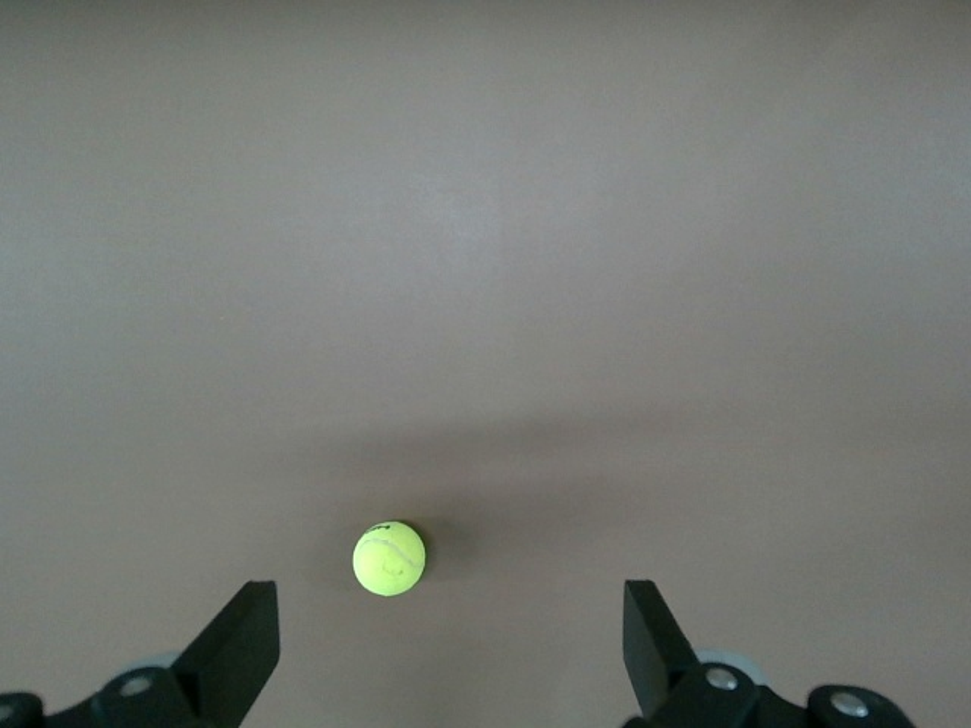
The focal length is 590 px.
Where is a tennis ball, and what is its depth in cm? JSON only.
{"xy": [389, 552], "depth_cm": 53.4}
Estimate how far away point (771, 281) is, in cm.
58.2
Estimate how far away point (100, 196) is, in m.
0.566
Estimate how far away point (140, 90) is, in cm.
55.4
